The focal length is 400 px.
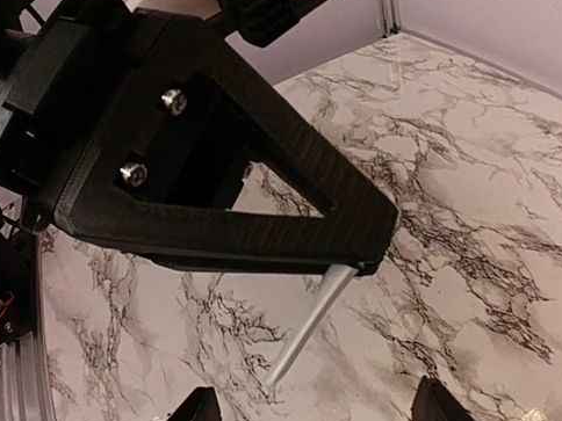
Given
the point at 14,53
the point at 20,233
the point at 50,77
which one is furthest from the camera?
the point at 20,233

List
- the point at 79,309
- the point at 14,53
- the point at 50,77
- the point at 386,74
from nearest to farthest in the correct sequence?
1. the point at 50,77
2. the point at 14,53
3. the point at 79,309
4. the point at 386,74

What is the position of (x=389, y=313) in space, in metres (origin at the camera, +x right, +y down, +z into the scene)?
(0.087, 0.084, 0.309)

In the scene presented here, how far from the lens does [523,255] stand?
1.007 ft

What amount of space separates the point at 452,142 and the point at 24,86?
44.0 centimetres

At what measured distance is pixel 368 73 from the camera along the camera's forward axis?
58.7cm

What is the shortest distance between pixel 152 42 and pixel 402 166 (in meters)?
0.367

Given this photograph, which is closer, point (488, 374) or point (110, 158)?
point (110, 158)

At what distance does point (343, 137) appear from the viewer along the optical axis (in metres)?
0.486

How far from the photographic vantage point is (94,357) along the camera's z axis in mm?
345

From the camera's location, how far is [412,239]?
0.353 meters

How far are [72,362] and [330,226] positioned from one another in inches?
14.44

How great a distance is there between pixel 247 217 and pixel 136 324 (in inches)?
12.66

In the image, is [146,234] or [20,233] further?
[20,233]

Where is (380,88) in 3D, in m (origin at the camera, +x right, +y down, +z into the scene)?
(0.143, -0.177, 0.549)

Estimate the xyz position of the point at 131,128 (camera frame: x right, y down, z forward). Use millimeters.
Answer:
(-37, -20, 93)

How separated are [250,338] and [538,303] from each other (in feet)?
0.793

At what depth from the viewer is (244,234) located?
0.300 ft

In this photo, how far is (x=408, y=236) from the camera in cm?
35.8

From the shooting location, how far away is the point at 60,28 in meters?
0.086

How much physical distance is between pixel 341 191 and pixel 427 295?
25.1 cm

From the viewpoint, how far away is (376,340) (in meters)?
0.296

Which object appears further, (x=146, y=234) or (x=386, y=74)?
(x=386, y=74)
